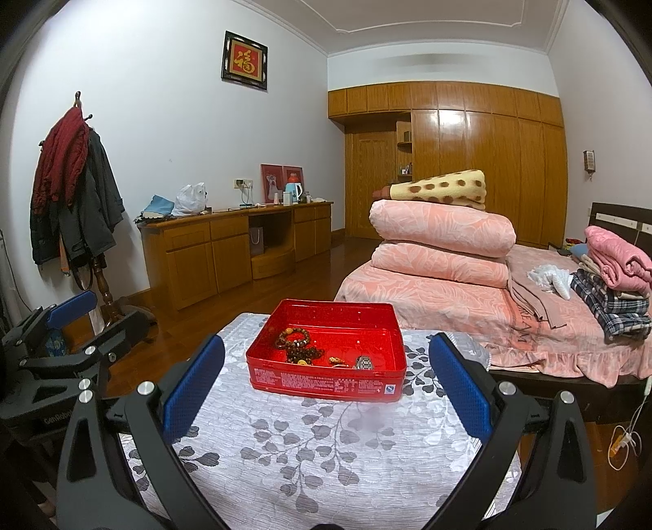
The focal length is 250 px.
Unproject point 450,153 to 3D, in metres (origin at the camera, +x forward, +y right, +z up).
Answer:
(2.761, 1.619, 1.495)

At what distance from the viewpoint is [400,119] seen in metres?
3.191

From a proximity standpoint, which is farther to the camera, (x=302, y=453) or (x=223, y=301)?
(x=223, y=301)

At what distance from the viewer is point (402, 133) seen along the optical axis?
3164 millimetres

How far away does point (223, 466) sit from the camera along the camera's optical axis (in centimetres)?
21.8

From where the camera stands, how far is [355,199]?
13.525 ft

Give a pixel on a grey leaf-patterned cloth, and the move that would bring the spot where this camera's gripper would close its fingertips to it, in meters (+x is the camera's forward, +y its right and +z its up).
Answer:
[318,449], offset (0.132, -0.012, -0.198)

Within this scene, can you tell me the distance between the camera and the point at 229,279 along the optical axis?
6.109ft

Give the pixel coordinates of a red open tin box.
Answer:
(326, 381)

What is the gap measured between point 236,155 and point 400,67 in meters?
2.729

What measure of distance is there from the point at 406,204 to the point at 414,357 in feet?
2.431

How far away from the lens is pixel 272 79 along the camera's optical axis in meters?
2.336

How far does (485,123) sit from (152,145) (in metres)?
3.682

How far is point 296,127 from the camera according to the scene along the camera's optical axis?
2.891 metres

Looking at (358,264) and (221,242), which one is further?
(358,264)

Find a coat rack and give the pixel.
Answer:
[102, 287]

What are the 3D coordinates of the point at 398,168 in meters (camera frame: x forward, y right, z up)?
(3.478, 1.074, 1.486)

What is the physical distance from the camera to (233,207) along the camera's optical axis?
7.617ft

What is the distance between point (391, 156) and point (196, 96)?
2.945 m

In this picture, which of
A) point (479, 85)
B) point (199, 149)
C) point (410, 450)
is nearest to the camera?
point (410, 450)
